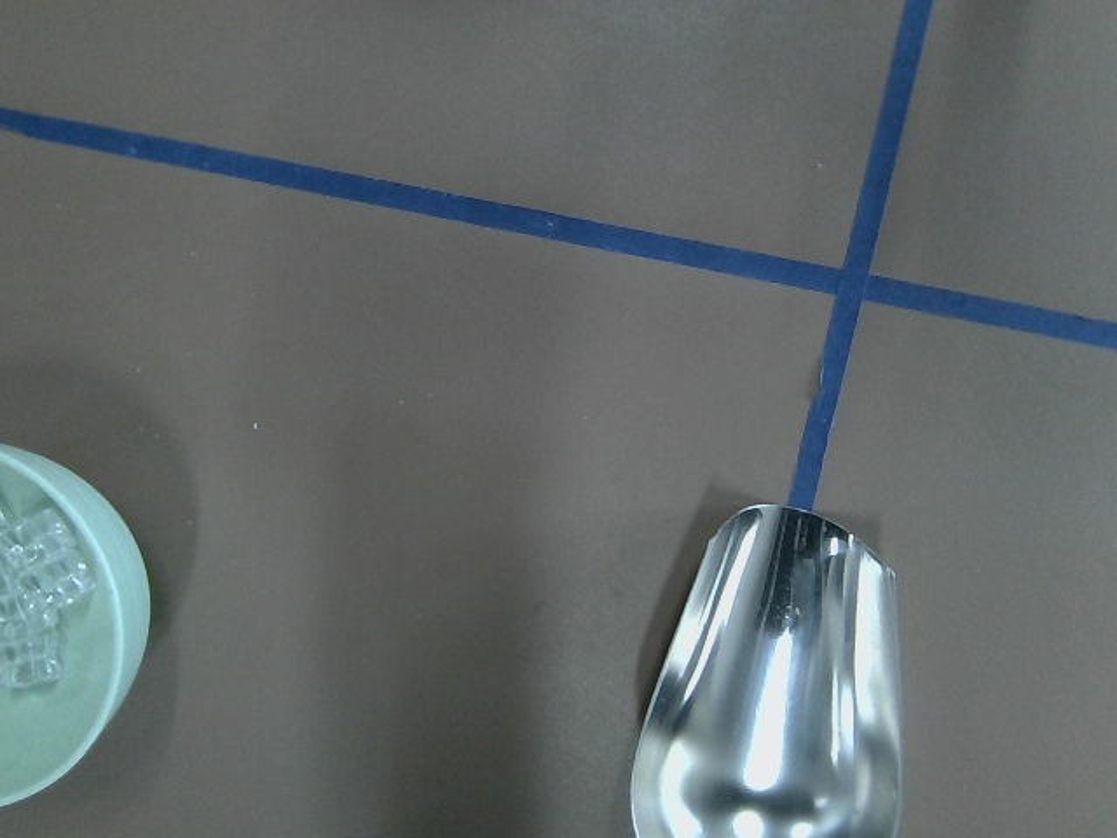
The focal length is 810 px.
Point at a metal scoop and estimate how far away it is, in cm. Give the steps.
Position in the image: (775, 681)
Edges: (662, 671), (899, 671)
Apparent size = 899 - 662 = 237 px
Actual size ≈ 9.1 cm
Depth = focal length × actual size / apparent size = 810 × 9.1 / 237 = 31.1 cm
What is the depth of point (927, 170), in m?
0.306
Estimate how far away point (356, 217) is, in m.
0.319
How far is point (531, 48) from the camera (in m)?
0.310
